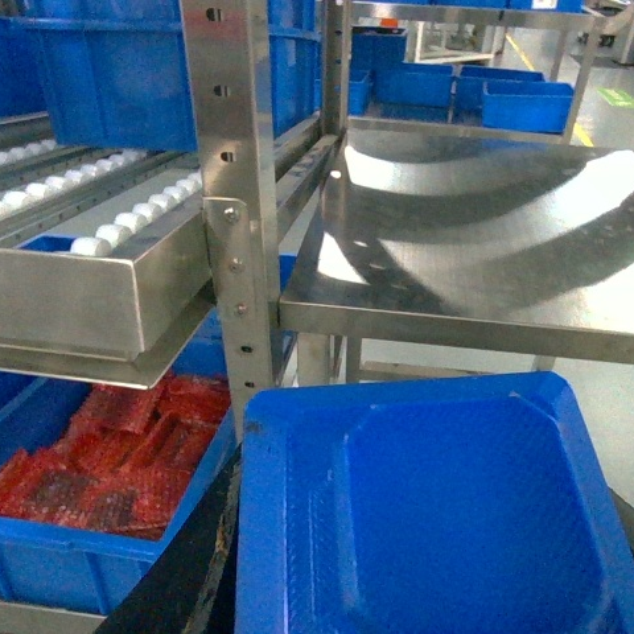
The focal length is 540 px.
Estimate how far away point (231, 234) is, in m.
0.46
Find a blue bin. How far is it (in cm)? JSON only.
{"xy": [415, 505], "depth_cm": 6.5}
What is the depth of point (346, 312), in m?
0.54
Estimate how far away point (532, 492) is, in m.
0.07
